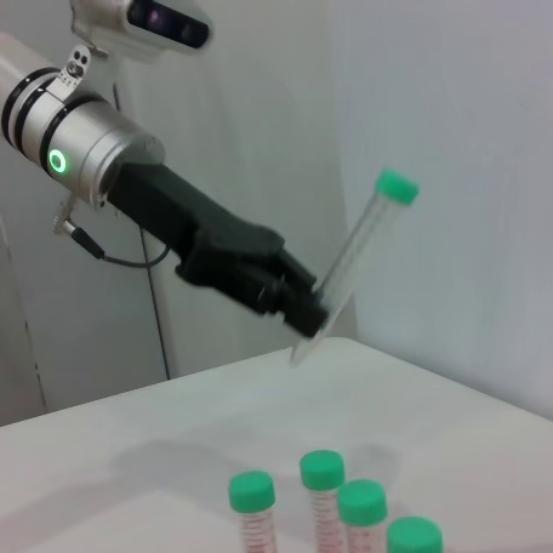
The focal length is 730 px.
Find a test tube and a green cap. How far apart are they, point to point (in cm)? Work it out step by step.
Test tube: at (251, 490), depth ≈ 30.1 cm
Green cap: at (415, 545), depth ≈ 26.2 cm
Offset in the image plane ≈ 5.9 cm
Depth offset = 30.1 - 26.2 = 3.9 cm
Total distance = √(offset in the image plane² + depth offset²) = √(5.9² + 3.9²) = 7.1 cm
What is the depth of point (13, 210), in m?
2.157
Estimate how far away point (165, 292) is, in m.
2.220
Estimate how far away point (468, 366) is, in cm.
74.5
